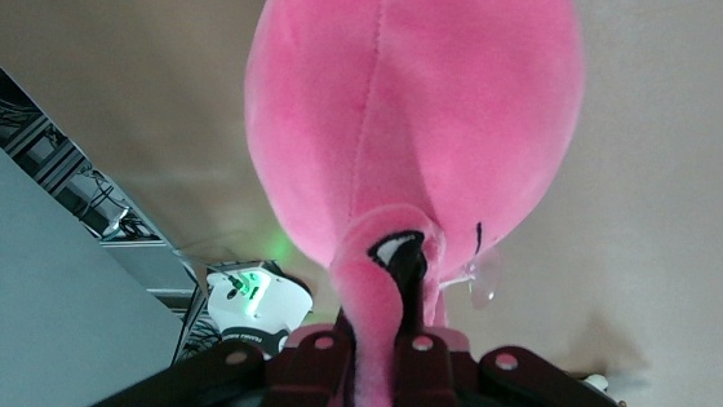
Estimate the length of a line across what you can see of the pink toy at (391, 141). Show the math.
Physical span ≈ 12.1 cm
Edges: (251, 53), (519, 221)
Apparent span = √((519 − 251)² + (221 − 53)²) = 316 px
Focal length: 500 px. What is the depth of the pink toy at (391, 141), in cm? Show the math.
Distance = focal length × physical span ÷ apparent span = 500 × 12.1 ÷ 316 = 19.1 cm
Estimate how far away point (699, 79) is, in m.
0.535
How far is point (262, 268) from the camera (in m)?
0.993
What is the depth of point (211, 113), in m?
0.700
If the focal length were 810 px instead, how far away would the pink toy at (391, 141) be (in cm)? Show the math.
Distance = focal length × physical span ÷ apparent span = 810 × 12.1 ÷ 316 = 31.0 cm
